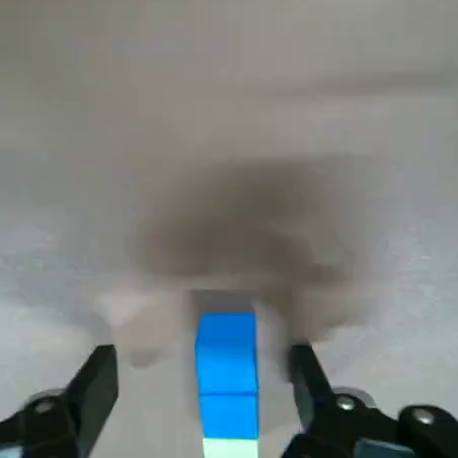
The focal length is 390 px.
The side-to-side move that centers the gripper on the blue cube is 1 cm to the right.
